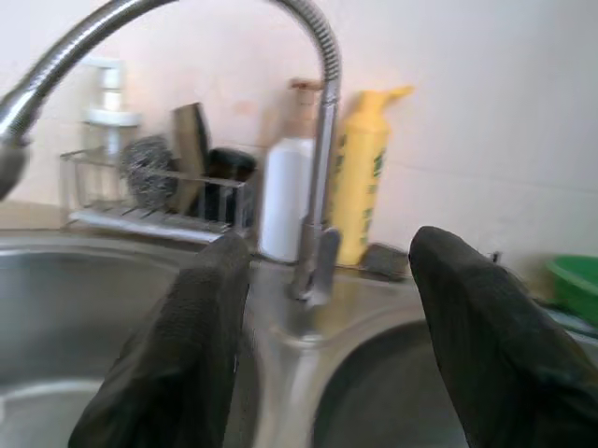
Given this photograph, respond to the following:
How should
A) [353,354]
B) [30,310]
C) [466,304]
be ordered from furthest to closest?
[30,310] → [353,354] → [466,304]

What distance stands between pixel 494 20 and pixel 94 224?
1.588 feet

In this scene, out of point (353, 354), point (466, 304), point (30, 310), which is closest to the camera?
point (466, 304)

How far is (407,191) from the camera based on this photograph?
440 mm

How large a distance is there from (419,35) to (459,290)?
0.398m

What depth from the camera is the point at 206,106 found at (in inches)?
17.46

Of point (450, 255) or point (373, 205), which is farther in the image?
point (373, 205)

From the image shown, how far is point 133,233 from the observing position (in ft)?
1.386

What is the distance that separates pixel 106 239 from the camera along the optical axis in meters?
0.402

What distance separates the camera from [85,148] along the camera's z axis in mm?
470

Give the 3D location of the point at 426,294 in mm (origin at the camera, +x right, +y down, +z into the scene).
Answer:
(31, 18, 92)

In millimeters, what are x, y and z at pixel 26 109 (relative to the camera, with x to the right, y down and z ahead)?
(-155, -63, 216)

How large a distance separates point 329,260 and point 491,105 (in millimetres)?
248

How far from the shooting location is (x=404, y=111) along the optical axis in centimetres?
42.0

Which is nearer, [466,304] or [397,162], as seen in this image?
[466,304]

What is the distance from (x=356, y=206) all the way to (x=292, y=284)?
0.116 m

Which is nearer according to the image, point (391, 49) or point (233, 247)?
point (233, 247)

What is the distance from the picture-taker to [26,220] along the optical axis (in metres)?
0.452

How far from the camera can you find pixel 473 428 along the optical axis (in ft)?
0.230

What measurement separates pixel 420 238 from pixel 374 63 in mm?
360

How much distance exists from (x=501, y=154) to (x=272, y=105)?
26.3 cm

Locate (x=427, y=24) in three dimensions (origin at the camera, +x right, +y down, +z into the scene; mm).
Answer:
(134, -204, 396)

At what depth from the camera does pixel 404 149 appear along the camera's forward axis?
16.90 inches
